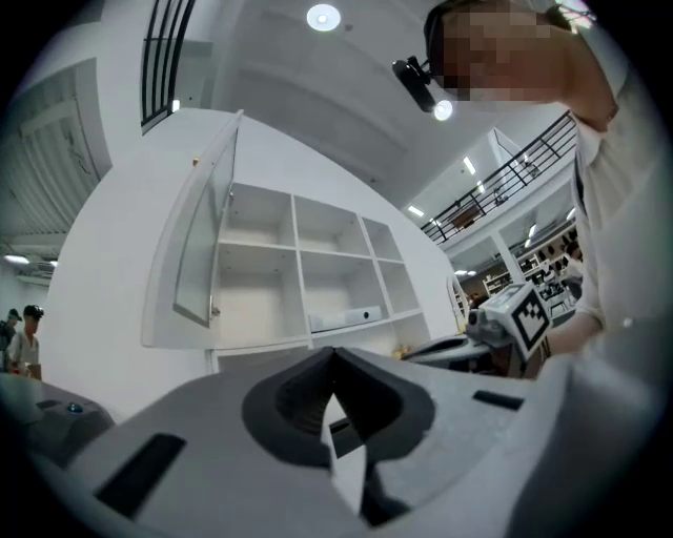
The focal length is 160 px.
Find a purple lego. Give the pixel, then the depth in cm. There isn't a purple lego in this view.
